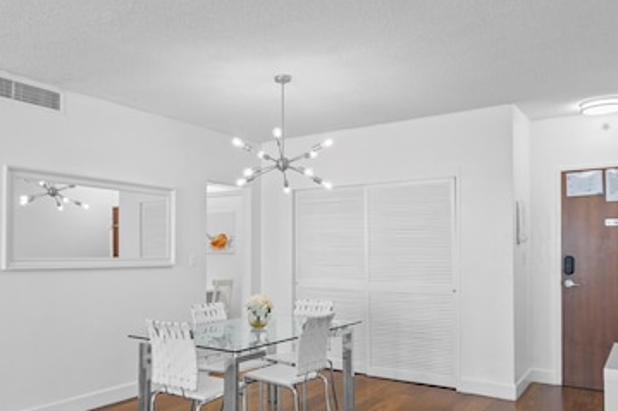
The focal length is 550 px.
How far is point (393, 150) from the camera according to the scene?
5.75 meters

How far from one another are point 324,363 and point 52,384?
213 cm

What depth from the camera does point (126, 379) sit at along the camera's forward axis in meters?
4.64

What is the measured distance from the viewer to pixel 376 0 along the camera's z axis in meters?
2.97

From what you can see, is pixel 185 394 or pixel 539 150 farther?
pixel 539 150

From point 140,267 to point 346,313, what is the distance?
2310 millimetres

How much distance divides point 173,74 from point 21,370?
8.11 ft

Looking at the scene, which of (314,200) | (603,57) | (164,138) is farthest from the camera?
(314,200)

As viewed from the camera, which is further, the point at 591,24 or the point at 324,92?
the point at 324,92

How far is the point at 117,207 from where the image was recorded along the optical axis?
4.64 m

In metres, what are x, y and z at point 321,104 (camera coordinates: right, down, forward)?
(0.09, -0.89, 4.96)

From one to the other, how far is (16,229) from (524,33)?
12.1 feet

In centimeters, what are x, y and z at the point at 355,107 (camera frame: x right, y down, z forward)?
(40, -88, 510)

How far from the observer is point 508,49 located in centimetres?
375

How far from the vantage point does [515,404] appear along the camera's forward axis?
477 centimetres

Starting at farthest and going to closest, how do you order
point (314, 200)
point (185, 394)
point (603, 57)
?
point (314, 200)
point (603, 57)
point (185, 394)

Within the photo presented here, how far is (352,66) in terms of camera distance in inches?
157

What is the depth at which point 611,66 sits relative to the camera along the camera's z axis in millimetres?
4141

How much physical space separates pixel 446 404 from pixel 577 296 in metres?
1.79

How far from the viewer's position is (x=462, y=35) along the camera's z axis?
3.50 meters

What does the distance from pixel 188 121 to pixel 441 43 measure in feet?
8.92

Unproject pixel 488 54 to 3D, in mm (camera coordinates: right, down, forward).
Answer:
(1166, -992, 3829)
